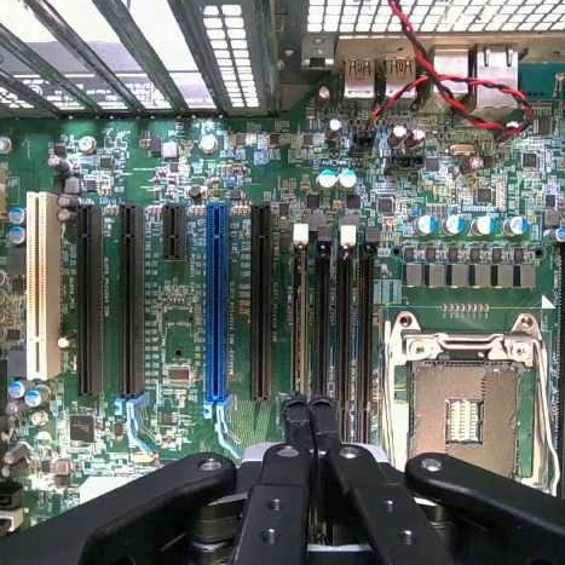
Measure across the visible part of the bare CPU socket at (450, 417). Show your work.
True size ≈ 4.8 cm
Edge pixels: (411, 416), (514, 419)
Apparent size = √((514 − 411)² + (419 − 416)²) = 103 px
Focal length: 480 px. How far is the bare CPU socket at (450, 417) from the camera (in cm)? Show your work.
Distance from the camera = focal length × true size ÷ apparent size = 480 × 4.8 ÷ 103 = 22.4 cm
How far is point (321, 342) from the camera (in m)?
0.222
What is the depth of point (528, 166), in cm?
22.0
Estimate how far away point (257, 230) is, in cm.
21.7
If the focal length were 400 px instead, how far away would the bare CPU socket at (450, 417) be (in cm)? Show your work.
Distance from the camera = focal length × true size ÷ apparent size = 400 × 4.8 ÷ 103 = 18.6 cm
